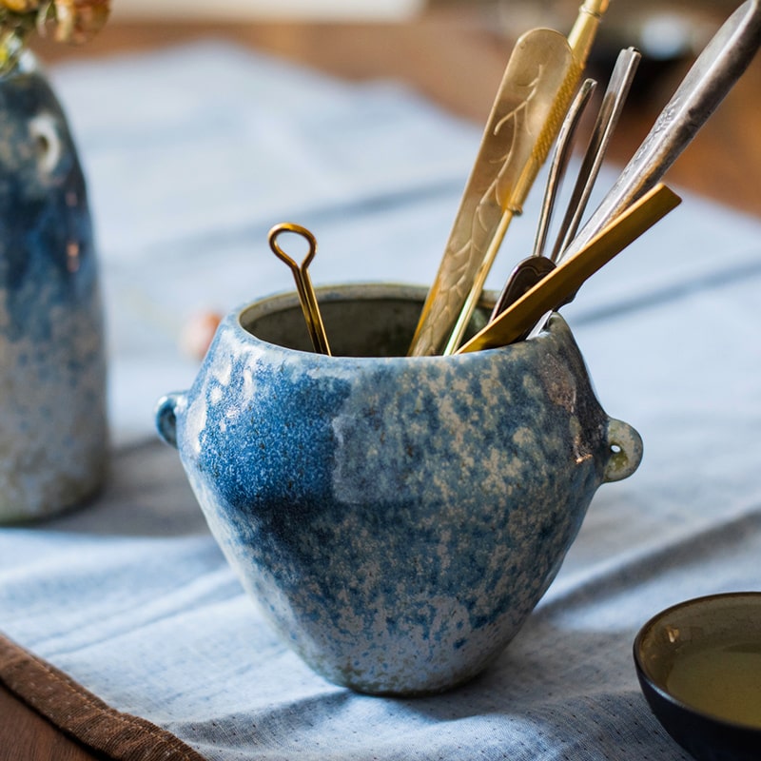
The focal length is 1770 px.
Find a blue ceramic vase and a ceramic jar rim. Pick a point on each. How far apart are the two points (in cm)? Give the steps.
Blue ceramic vase: pixel (393, 479), depth ~ 36.8 cm
Ceramic jar rim: pixel (347, 296), depth ~ 43.3 cm
Difference in the image plane ~ 4.3 cm
Depth difference = 43.3 - 36.8 = 6.5 cm
Total distance = sqrt(difference in the image plane**2 + depth difference**2) = sqrt(4.3**2 + 6.5**2) = 7.8 cm
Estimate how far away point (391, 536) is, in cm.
37.1
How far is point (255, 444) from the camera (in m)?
0.378
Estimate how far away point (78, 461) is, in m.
0.508
